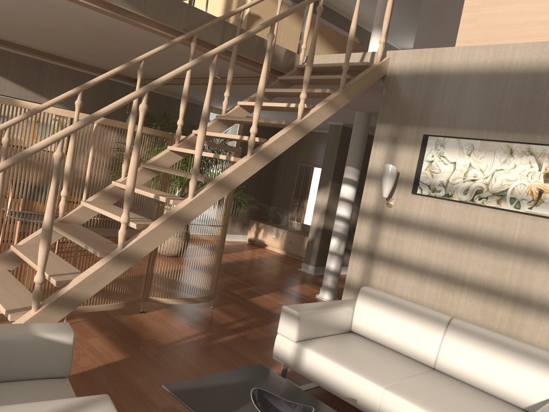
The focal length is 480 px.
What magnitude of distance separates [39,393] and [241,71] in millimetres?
3927

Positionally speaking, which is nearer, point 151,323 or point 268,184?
point 151,323

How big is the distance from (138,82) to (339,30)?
3977mm

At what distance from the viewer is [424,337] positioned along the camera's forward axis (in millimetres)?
3208

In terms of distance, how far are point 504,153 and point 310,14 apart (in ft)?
7.83

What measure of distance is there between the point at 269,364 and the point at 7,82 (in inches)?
201

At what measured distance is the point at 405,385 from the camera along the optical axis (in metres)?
2.76

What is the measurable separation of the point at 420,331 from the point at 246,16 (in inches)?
162

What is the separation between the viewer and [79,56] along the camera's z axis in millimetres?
6125

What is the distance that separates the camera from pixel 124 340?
363 centimetres

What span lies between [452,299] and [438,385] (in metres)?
0.91

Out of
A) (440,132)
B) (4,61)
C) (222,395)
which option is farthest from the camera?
(4,61)

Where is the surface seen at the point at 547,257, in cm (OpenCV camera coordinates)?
(181, 34, 316)

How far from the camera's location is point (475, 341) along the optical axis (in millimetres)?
2998

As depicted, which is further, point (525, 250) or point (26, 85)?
point (26, 85)

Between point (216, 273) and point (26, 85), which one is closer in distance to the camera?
point (216, 273)

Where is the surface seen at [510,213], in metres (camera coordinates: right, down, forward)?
(1.66, 0.05, 3.35)

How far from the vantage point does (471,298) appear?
349 centimetres

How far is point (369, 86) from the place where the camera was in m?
4.03

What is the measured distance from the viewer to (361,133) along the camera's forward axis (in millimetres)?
5884

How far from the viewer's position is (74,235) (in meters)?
3.04

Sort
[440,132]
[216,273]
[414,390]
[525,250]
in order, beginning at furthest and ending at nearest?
[216,273] → [440,132] → [525,250] → [414,390]

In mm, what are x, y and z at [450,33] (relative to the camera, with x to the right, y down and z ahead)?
(2834, -2782, 7674)
